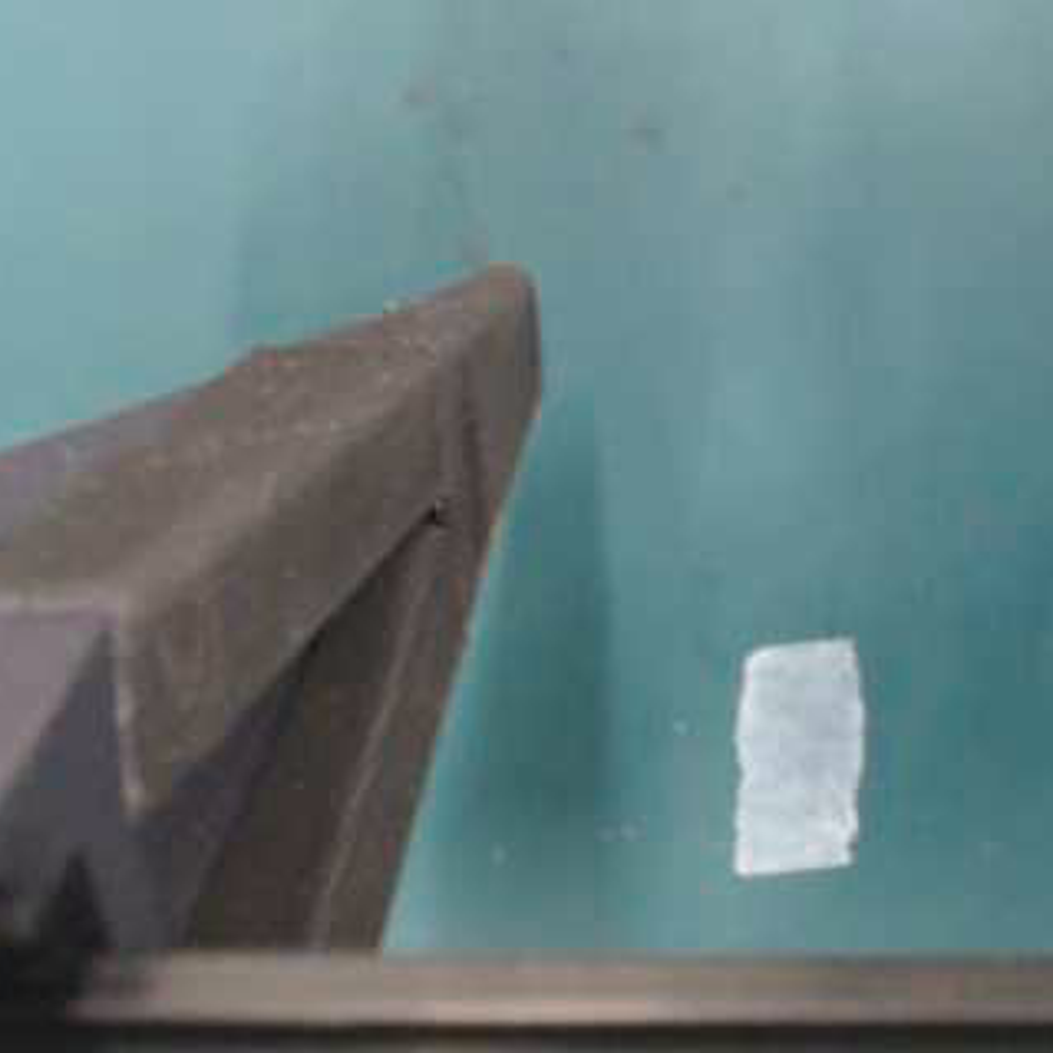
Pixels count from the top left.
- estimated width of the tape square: 0.011 metres
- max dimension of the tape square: 0.019 metres
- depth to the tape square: 0.173 metres
